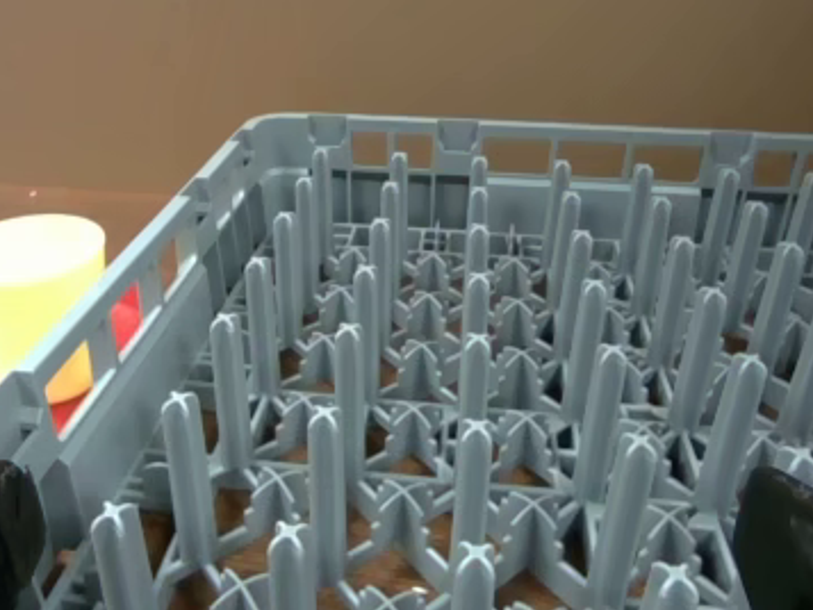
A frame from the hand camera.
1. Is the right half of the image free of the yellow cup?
yes
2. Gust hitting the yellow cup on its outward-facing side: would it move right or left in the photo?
right
